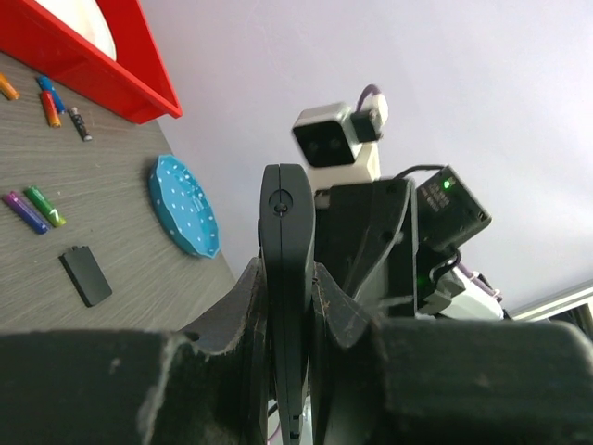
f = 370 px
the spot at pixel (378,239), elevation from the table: 26.6 cm
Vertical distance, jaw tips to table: 22.3 cm
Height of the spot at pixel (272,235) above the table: 23.3 cm
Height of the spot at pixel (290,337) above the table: 22.5 cm
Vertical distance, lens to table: 24.9 cm
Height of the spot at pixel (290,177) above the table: 24.2 cm
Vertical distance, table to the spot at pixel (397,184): 29.1 cm
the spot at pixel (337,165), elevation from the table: 26.4 cm
